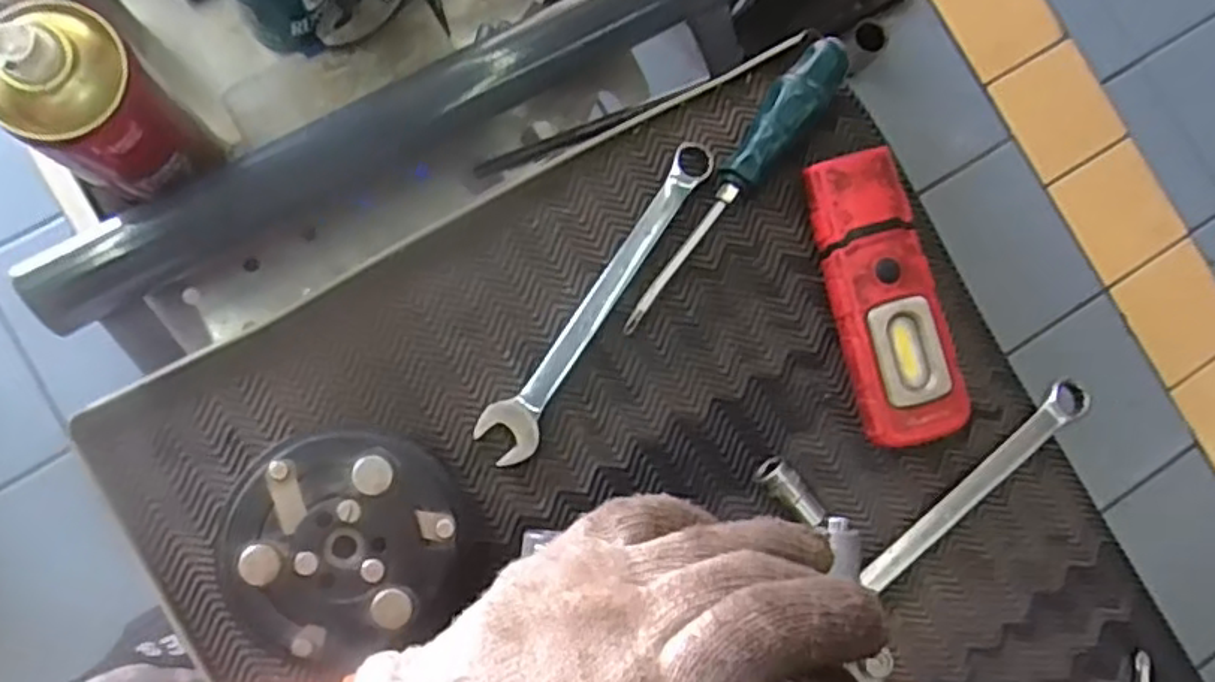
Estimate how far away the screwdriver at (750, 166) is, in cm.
45.4
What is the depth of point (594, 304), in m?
0.449
